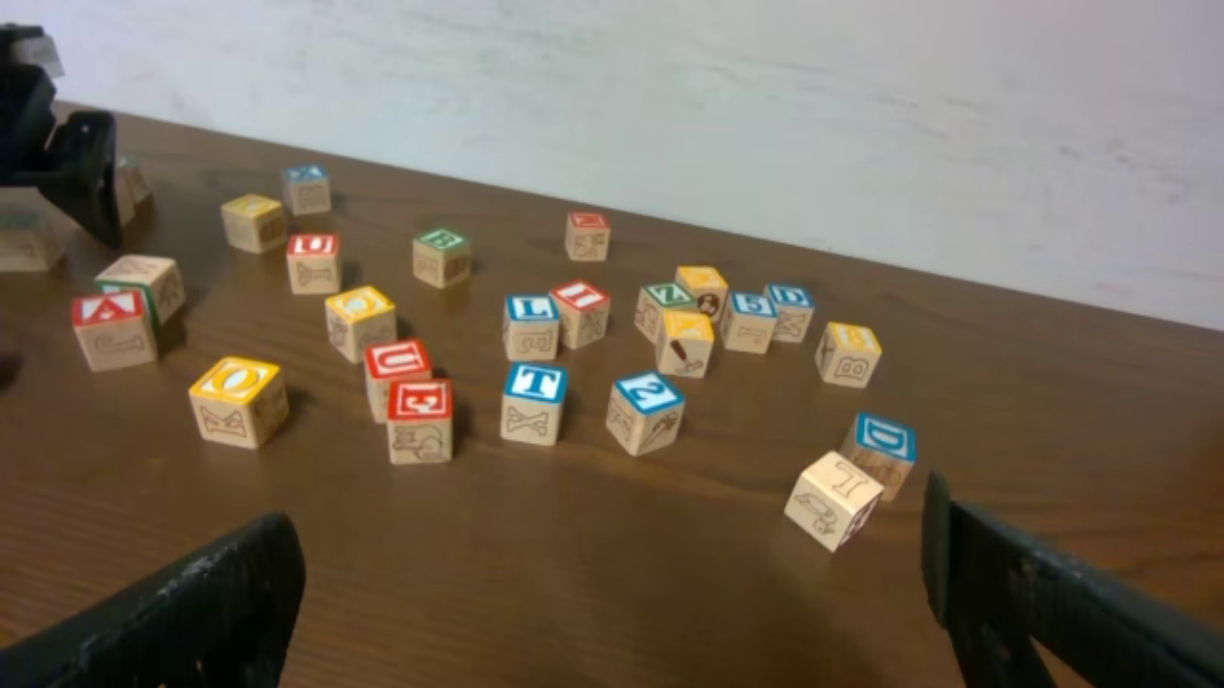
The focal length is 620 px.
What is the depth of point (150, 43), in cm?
59.6
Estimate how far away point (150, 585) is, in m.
0.07
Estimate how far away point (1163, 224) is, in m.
0.53
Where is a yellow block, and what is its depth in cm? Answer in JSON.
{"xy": [358, 304], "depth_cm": 35.6}
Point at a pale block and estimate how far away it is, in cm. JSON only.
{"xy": [532, 398], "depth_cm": 31.0}
